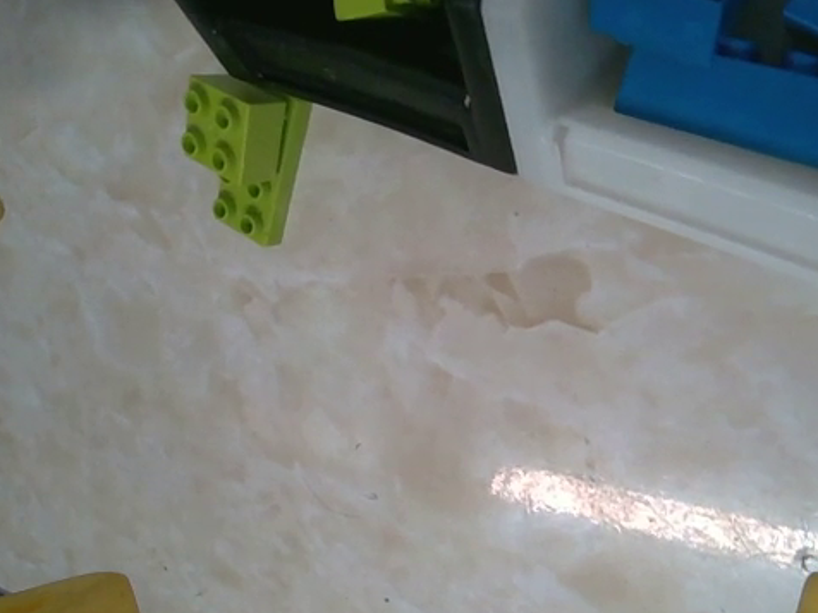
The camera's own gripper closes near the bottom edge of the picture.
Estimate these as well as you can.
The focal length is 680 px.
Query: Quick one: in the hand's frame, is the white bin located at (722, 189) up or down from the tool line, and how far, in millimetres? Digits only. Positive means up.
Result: 36
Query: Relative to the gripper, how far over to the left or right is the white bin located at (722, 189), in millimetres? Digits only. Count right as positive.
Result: 63
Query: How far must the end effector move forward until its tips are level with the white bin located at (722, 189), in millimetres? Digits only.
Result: 96
